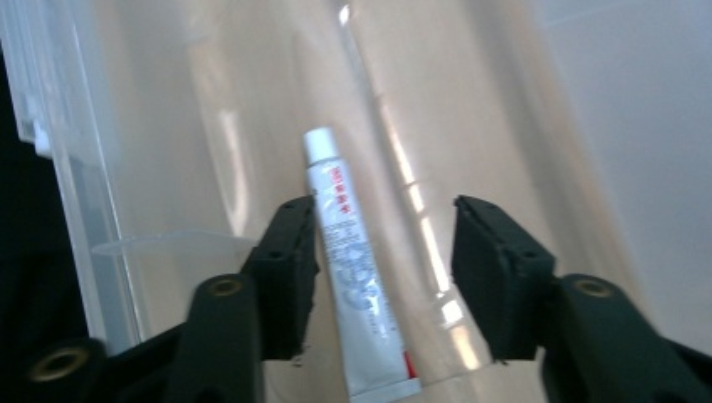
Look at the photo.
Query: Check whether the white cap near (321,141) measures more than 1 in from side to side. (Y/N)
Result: N.
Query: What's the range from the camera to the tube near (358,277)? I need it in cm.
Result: About 15.5 cm.
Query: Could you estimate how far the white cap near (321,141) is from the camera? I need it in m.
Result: About 0.177 m.
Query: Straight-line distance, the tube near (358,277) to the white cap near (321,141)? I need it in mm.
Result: About 67 mm.
